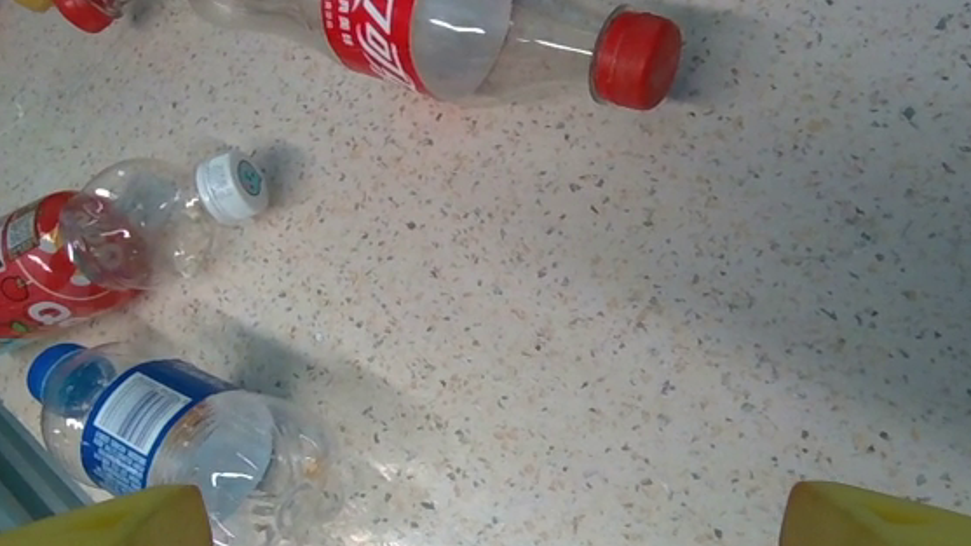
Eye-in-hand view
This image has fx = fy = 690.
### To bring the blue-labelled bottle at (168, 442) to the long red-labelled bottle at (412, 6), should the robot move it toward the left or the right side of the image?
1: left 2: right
2

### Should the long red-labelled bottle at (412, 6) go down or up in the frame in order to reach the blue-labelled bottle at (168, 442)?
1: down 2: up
1

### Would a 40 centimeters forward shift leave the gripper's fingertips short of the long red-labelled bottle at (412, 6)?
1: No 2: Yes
1

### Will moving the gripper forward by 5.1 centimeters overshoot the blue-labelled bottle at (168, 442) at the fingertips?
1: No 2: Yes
1

